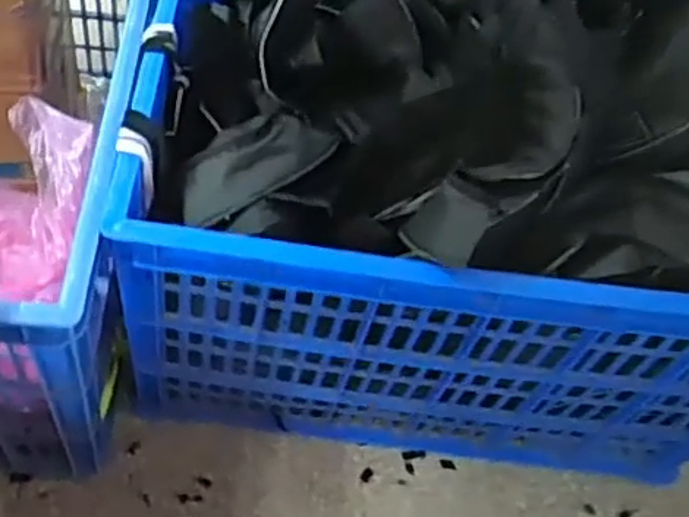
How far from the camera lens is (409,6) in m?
1.04

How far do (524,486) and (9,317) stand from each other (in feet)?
2.60

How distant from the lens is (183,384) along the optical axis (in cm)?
117.8

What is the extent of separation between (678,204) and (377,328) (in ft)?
1.10

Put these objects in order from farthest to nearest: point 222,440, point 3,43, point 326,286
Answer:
point 222,440, point 3,43, point 326,286

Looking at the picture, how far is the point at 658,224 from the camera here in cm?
87.8

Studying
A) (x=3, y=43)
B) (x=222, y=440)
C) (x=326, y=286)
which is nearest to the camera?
(x=326, y=286)

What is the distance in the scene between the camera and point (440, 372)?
3.426ft

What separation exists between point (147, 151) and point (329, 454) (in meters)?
0.57

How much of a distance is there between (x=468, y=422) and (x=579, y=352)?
10.28 inches

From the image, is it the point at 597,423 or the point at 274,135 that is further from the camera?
the point at 597,423

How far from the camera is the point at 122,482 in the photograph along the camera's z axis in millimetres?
1142

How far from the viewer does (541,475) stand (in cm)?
122.9

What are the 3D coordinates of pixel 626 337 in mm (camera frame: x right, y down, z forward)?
(297, 83, 928)

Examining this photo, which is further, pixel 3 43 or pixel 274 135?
pixel 3 43

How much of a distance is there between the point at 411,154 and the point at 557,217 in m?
0.18

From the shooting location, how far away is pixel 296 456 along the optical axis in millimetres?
1210

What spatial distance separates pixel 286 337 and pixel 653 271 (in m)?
0.40

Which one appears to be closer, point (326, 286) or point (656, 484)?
point (326, 286)

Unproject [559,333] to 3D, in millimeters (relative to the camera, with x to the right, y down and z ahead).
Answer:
(230, 80, 936)

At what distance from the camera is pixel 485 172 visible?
906 mm

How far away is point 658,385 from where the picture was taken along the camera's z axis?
3.442 feet

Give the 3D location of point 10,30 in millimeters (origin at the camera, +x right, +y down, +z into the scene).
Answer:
(-444, -305, 1031)
